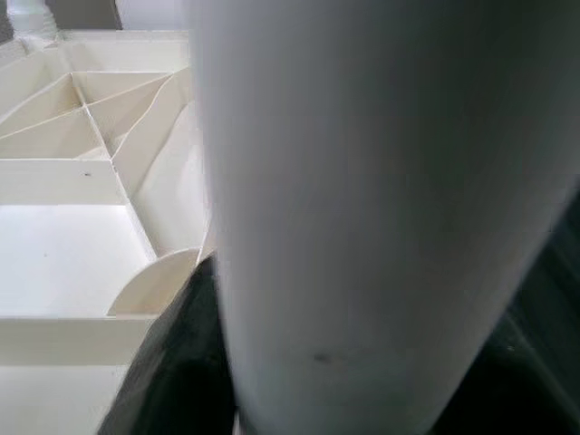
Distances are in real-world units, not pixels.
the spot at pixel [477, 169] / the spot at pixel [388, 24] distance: 2.1 centimetres
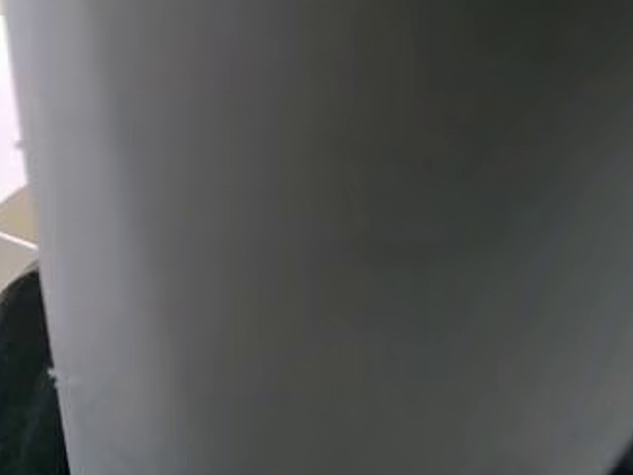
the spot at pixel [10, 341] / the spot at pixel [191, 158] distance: 2.8 centimetres
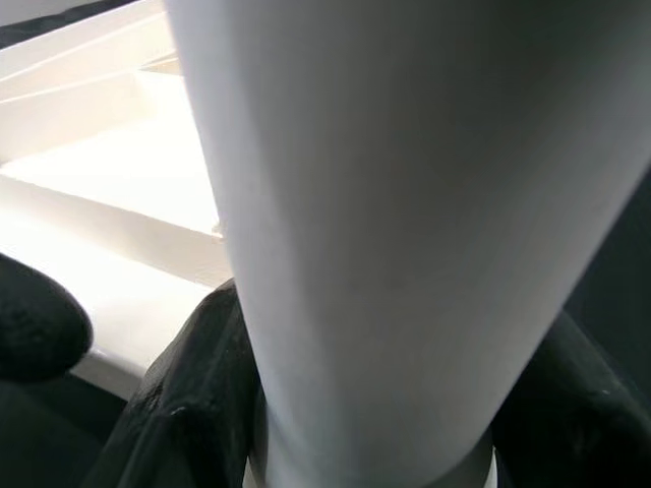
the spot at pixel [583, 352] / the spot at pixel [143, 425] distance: 6.4 centimetres
